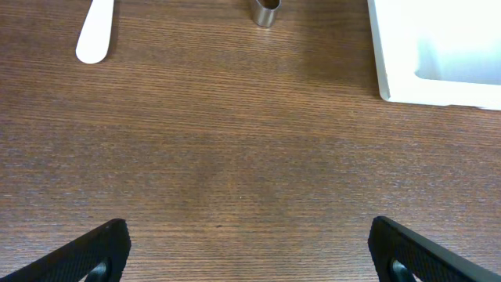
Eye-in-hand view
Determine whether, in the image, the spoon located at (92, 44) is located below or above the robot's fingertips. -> Above
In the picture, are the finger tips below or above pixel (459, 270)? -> Above
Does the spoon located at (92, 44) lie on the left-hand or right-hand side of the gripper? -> Left
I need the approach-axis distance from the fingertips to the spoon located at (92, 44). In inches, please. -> 5 inches
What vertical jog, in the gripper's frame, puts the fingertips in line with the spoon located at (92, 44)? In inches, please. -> Up: 2 inches
